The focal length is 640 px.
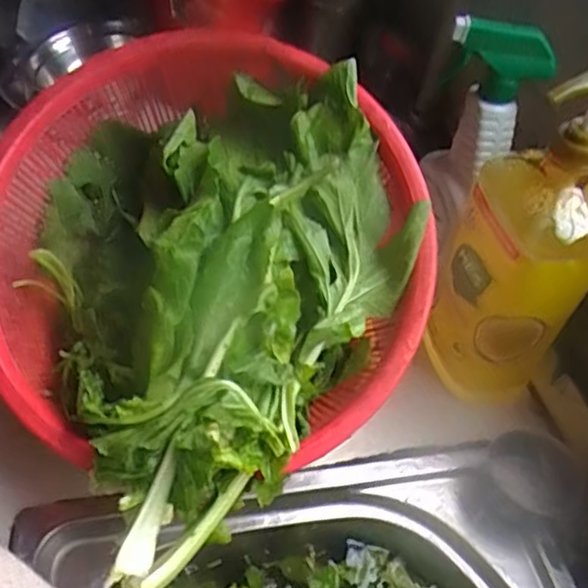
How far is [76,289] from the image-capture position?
0.495m

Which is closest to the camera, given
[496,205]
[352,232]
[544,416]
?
[352,232]

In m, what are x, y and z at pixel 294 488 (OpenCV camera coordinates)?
(0.000, 0.162, 0.529)

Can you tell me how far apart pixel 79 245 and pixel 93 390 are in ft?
0.578

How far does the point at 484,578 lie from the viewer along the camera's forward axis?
519 mm

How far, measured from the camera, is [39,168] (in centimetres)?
50.6

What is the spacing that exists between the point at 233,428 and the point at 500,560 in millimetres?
271

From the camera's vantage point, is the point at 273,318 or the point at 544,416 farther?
the point at 544,416

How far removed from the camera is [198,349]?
406 mm

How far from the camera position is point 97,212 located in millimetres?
561

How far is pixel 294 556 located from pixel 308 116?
0.368 meters

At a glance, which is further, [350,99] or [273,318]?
[350,99]

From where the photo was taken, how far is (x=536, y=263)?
479 mm

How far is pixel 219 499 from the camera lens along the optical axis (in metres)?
0.388

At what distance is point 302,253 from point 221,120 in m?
0.168

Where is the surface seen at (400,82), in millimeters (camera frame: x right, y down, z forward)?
(143, -286, 892)

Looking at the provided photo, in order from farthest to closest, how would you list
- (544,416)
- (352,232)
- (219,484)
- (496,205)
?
1. (544,416)
2. (496,205)
3. (352,232)
4. (219,484)

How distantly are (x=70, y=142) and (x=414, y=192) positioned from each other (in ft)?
0.924

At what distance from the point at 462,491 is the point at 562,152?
0.285m

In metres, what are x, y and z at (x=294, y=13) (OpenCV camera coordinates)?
(0.000, -0.353, 0.822)

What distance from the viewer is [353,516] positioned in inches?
21.24

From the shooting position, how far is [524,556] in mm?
519

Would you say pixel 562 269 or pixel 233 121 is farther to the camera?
pixel 233 121
